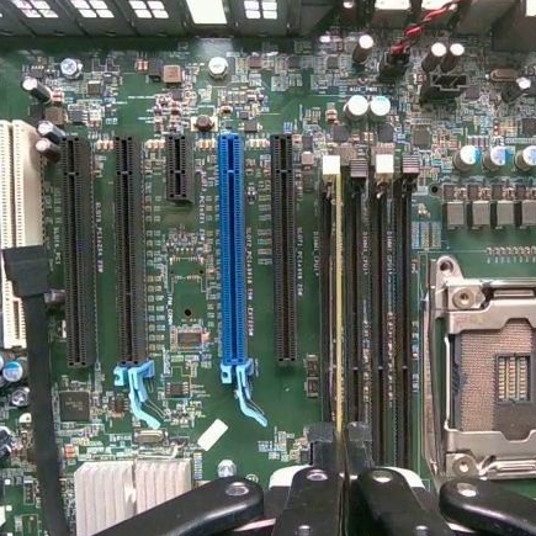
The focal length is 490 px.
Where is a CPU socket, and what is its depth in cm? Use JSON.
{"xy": [511, 346], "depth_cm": 20.2}
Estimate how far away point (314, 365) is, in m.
0.201
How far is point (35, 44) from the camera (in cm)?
19.2
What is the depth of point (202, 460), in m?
0.200
